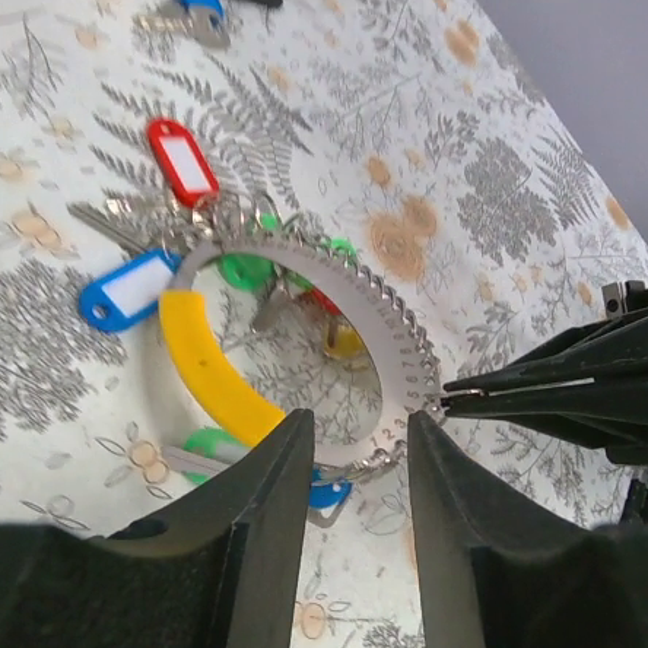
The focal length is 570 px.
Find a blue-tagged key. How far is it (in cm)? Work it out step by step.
Position in the image: (120, 298)
Endpoints: (120, 267), (147, 316)
Size in the image = √((147 - 120)² + (316 - 267)²) = 56 px
True size ≈ 2.1 cm
Depth = focal length × true size / size in the image = 570 × 2.1 / 56 = 21.4 cm
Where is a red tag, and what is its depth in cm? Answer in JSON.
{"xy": [178, 152], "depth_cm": 26.1}
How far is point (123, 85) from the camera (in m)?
0.259
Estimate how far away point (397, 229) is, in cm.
34.7
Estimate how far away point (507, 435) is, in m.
0.336
